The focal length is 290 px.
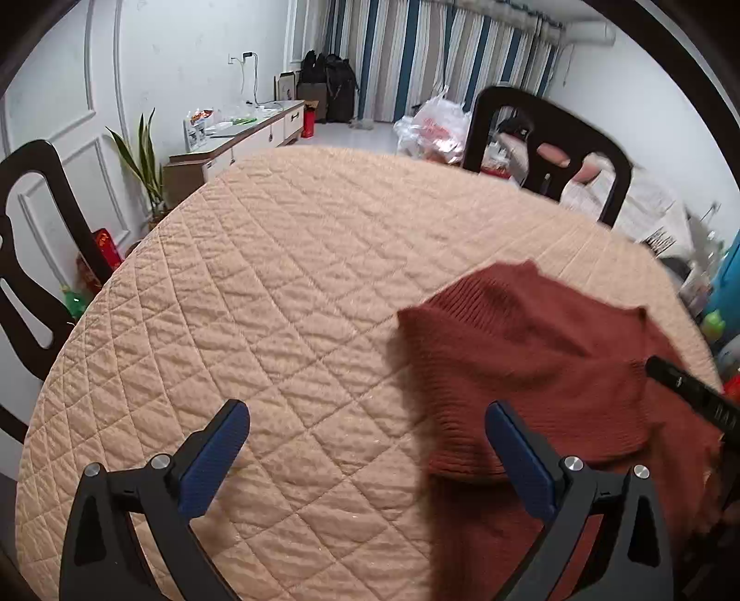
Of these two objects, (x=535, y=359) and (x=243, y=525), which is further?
(x=535, y=359)

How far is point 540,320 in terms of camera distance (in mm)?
173

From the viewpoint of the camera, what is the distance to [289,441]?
12.5cm

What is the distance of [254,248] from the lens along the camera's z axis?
20.8 centimetres

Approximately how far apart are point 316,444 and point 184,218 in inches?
9.77

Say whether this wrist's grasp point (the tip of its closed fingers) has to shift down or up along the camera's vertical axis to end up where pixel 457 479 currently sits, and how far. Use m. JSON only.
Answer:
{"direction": "down", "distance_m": 0.035}

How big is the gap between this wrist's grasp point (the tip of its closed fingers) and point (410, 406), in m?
0.031

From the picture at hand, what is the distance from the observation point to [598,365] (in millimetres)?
157

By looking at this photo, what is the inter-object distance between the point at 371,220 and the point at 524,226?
7.61 inches

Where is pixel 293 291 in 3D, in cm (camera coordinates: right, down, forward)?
(-4.7, -1.8, 18.5)

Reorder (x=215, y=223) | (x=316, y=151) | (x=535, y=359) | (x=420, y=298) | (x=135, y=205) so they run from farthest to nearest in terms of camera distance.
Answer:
(x=135, y=205) > (x=316, y=151) > (x=215, y=223) > (x=420, y=298) > (x=535, y=359)

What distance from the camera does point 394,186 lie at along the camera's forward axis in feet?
0.991

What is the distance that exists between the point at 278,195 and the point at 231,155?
148.4 centimetres

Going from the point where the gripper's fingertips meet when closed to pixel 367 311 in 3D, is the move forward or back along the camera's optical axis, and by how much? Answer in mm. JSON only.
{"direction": "forward", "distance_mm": 51}

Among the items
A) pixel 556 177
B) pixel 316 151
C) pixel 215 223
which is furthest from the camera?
pixel 556 177

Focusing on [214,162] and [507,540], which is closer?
[507,540]

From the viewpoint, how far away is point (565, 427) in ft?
0.403

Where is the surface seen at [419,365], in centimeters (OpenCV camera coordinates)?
(2.9, 2.5, 14.6)

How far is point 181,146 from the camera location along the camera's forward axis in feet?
3.814

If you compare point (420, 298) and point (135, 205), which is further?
point (135, 205)

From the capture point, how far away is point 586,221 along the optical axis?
0.364m

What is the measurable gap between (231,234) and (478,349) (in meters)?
0.210

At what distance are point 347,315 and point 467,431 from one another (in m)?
0.100

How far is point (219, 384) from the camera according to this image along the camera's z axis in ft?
0.452

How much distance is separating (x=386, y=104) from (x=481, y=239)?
152.17 inches

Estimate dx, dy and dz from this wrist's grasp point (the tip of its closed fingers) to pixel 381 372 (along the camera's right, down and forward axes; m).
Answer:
(0.010, -0.005, 0.025)

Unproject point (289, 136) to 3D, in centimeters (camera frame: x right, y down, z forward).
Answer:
(-66.0, -161.0, 209.0)
